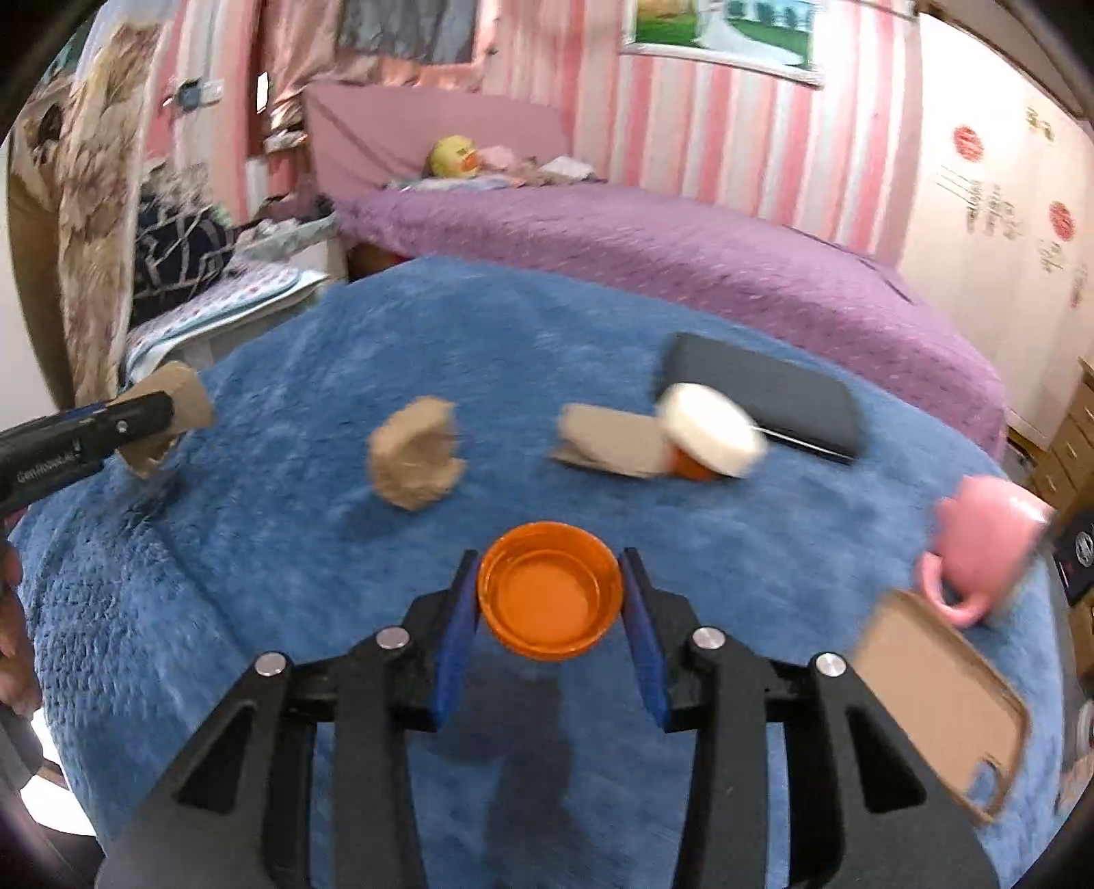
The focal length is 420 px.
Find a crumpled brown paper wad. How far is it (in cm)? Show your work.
Location: (413, 455)
Edges: (404, 407), (424, 508)
Apparent span = √((424 − 404)² + (508 − 407)²) = 103 px
Real span ≈ 4.6 cm
Distance = focal length × real span ÷ apparent span = 420 × 4.6 ÷ 103 = 18.8 cm
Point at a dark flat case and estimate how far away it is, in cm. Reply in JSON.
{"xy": [766, 390], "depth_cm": 25.7}
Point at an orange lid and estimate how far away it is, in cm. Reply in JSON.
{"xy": [550, 592], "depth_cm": 11.2}
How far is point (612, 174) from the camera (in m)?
2.460
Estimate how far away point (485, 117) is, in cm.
174.0
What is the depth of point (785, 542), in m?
0.183
